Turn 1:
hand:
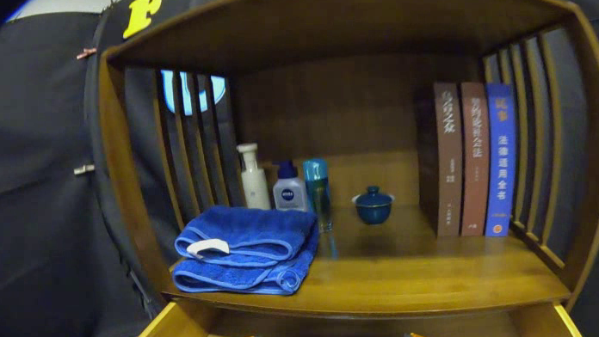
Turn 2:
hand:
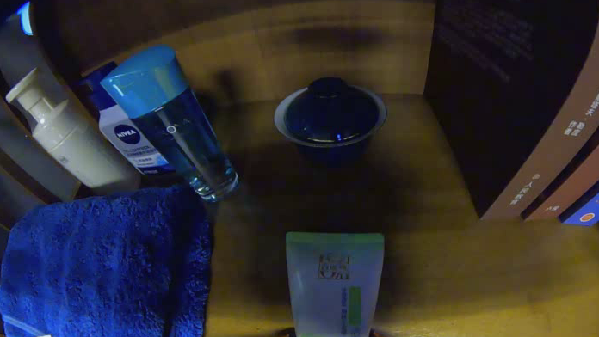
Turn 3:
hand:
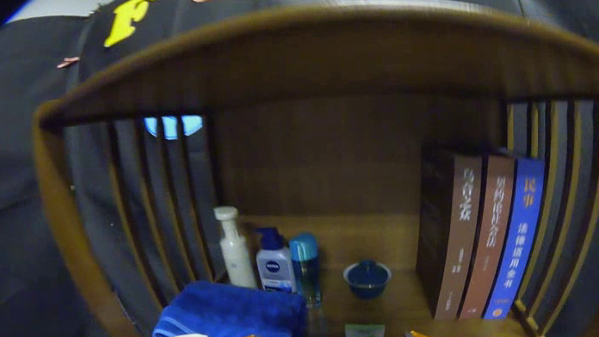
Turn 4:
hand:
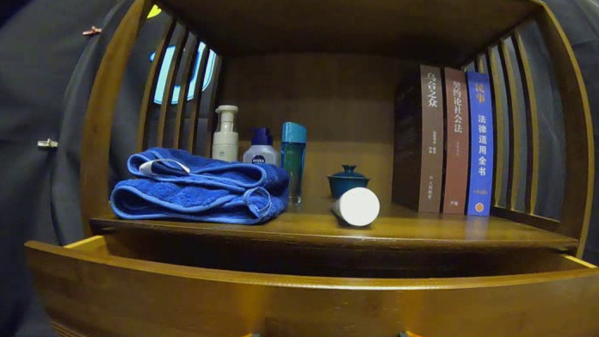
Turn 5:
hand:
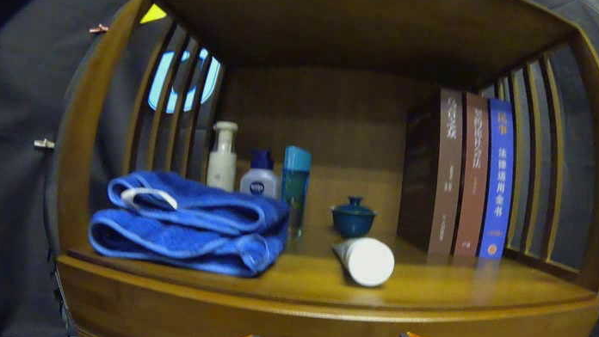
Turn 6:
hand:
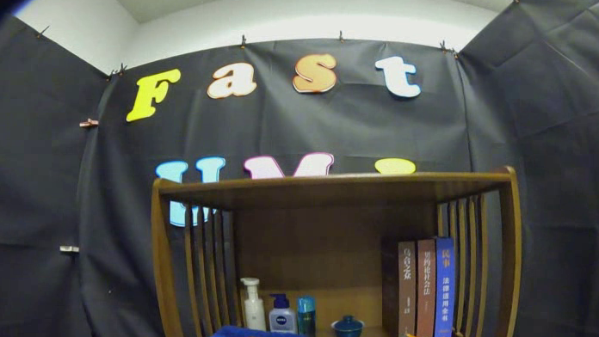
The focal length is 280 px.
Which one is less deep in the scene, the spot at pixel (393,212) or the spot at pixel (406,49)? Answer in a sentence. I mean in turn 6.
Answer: For the spot at pixel (393,212) versus the spot at pixel (406,49), closer to the camera is the spot at pixel (393,212).
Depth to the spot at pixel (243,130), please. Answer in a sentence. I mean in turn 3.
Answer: The distance from the camera to the spot at pixel (243,130) comes out to 20.1 in.
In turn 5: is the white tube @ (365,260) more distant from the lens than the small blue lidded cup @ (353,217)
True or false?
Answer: False.
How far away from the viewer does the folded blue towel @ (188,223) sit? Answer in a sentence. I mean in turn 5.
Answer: The range from the camera to the folded blue towel @ (188,223) is 8.4 in.
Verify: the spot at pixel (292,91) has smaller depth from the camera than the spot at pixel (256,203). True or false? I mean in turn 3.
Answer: True.
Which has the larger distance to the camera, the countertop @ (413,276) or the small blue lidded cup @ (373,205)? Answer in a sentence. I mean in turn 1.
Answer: From the camera's viewpoint, the farther of the countertop @ (413,276) and the small blue lidded cup @ (373,205) is the small blue lidded cup.
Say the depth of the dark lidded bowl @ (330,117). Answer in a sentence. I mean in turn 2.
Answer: By my estimate, the dark lidded bowl @ (330,117) is 7.1 in from the camera.
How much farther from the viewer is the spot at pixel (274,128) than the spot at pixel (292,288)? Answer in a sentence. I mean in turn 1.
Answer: The spot at pixel (274,128) is more remote from the camera than the spot at pixel (292,288) by 12.4 in.
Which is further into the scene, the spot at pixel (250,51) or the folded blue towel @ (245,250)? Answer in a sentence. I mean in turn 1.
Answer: Comparing the folded blue towel @ (245,250) and the spot at pixel (250,51), the more distant object is the spot at pixel (250,51).
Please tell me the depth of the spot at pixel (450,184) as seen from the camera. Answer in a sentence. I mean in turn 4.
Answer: The distance from the camera to the spot at pixel (450,184) comes out to 14.7 in.
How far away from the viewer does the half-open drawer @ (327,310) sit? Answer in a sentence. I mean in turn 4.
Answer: The camera sees the half-open drawer @ (327,310) at a depth of 5.1 in.
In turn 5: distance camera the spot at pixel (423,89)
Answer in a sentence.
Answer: The estimated depth of the spot at pixel (423,89) from the camera is 20.6 in.
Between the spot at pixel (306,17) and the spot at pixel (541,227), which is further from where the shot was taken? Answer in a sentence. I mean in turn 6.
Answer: Of the pair the spot at pixel (541,227) and the spot at pixel (306,17), the one farther out is the spot at pixel (306,17).
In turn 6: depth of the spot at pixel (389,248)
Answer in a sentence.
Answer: Along the camera's viewing axis, the spot at pixel (389,248) is 22.3 in out.
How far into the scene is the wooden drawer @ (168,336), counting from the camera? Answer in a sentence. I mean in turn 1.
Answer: Looking through the camera, the wooden drawer @ (168,336) is about 11.0 in away.
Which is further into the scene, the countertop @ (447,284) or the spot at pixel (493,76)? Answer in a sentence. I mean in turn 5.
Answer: For the countertop @ (447,284) versus the spot at pixel (493,76), the deeper object is the spot at pixel (493,76).
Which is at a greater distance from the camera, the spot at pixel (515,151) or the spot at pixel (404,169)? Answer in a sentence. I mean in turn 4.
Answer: Comparing the spot at pixel (515,151) with the spot at pixel (404,169), the object at greater depth is the spot at pixel (404,169).
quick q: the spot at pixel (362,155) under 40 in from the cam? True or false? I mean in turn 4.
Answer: True.
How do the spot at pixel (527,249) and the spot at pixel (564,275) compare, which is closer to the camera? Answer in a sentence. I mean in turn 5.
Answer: Between the spot at pixel (564,275) and the spot at pixel (527,249), the nearer to the camera turns out to be the spot at pixel (564,275).
